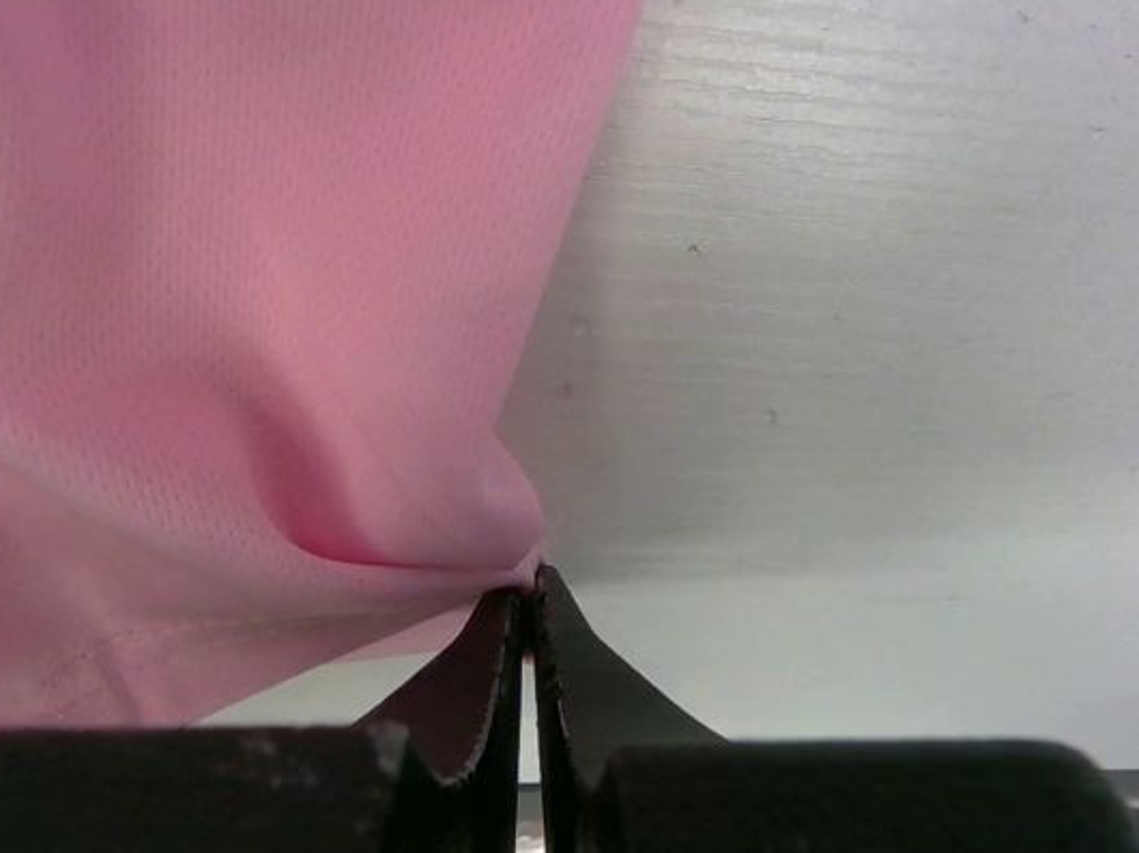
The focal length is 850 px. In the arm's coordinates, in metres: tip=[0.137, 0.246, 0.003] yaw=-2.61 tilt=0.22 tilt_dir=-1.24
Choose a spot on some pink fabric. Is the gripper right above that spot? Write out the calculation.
Pink fabric: at (200, 215)
Where the gripper would land: (531, 572)
Error right in the image ≈ -0.038 m
Error up in the image ≈ 0.069 m
Image right, in the arm's axes = (cos(yaw), sin(yaw)) = (cos(-2.61), sin(-2.61)) = (-0.862, -0.507)
Image up, in the arm's axes = (-sin(yaw), cos(yaw)) = (0.507, -0.862)
Move = error right · image right + error up · image up = -0.038 · (-0.862, -0.507) + 0.069 · (0.507, -0.862) = (0.068, -0.040) m
Goal = tip + move = (0.137, 0.246) + (0.068, -0.040) = (0.205, 0.206) m
Length of the move = √(0.068² + (-0.040)²) = 0.079 m
Lined up (within 0.02 m)? 0.079 ≥ 0.02, so no
